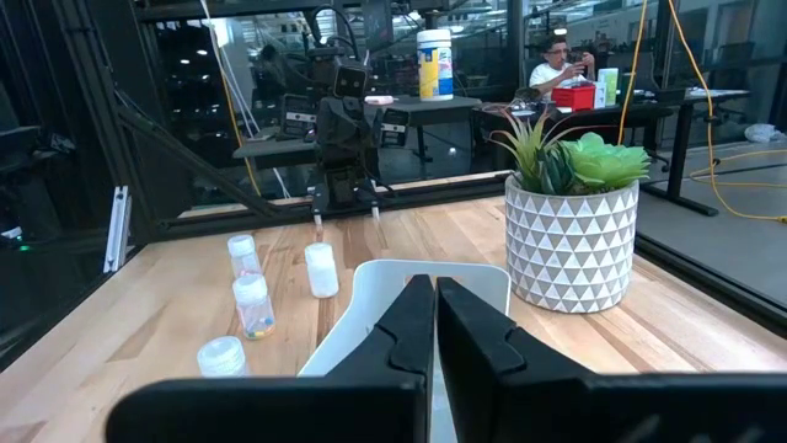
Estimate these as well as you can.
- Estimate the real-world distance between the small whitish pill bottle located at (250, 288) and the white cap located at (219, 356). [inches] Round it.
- 4 in
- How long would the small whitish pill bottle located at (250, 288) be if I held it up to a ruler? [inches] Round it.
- 3 in
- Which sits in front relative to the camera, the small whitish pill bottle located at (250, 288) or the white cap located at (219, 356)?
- The white cap
